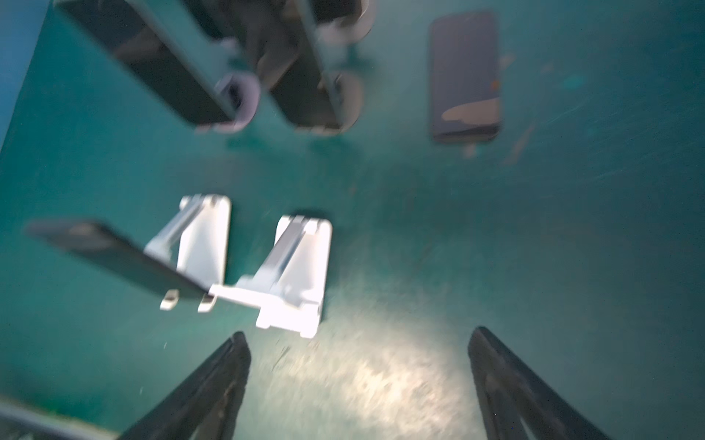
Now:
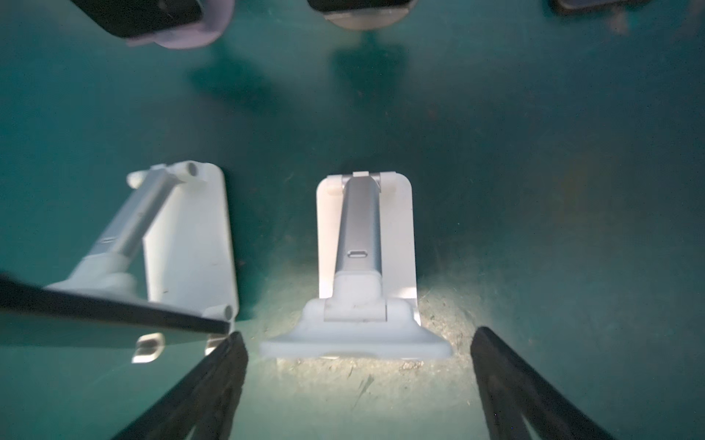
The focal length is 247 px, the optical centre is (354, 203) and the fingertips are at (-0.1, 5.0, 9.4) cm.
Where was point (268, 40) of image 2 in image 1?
[272, 131]
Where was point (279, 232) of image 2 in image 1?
[255, 246]
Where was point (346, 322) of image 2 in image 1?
[250, 289]
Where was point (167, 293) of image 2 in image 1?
[186, 270]
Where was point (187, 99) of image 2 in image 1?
[222, 158]
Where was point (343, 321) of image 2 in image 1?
[253, 288]
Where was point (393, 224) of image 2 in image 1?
[316, 251]
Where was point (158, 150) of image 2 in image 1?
[200, 185]
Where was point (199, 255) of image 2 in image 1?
[207, 252]
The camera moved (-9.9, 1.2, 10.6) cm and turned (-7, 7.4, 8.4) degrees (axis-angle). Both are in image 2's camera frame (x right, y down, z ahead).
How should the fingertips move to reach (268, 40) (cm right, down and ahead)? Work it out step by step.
In image 1: (272, 131)
Lens distortion: small
Corrected for the turn = (272, 131) rotated by (7, -7.4, -8.4) degrees = (217, 108)
Shift in y = 108 − 40 = 68 px
Pixels from centre = 108 − 203 = -95 px
Depth = (focal length × move down − pixels from centre × move ahead) ÷ shift = (247 × 1.2 − (-95) × 10.6) ÷ 68 = (296.4 − (-1007)) ÷ 68 = 1303.4 ÷ 68 = 19.2 cm
Right of the camera ≈ -6.7 cm
Down from the camera ≈ -11.8 cm
From the fingertips = (right, down, depth) − fingertips = (-6.7, -11.8, 19.2) − (-0.1, 5.0, 9.4) = (-6.6, -16.8, 9.8) cm
If I closed now, would that point be between the fingertips? no
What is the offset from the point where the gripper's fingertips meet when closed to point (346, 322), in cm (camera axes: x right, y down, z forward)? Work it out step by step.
In image 1: (250, 289)
Lens distortion: small
Corrected for the turn = (250, 289) rotated by (7, -7.4, -8.4) degrees = (227, 277)
Shift in x = 227 − 346 = -119 px
Pixels from centre = 227 − 354 = -127 px
Depth = (focal length × move right − pixels from centre × move ahead) ÷ shift = (247 × (-9.9) − (-127) × 10.6) ÷ (-119) = (-2445.3 − (-1346.2)) ÷ (-119) = -1099.1 ÷ (-119) = 9.2 cm
Right of the camera ≈ -0.3 cm
Down from the camera ≈ 4.2 cm
From the fingertips = (right, down, depth) − fingertips = (-0.3, 4.2, 9.2) − (-0.1, 5.0, 9.4) = (-0.2, -0.8, -0.2) cm
If I closed now, would that point be between the fingertips? yes
